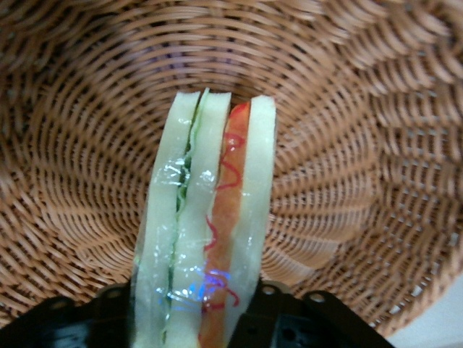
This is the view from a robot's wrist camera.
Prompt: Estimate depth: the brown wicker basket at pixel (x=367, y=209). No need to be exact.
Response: That's 18 cm.

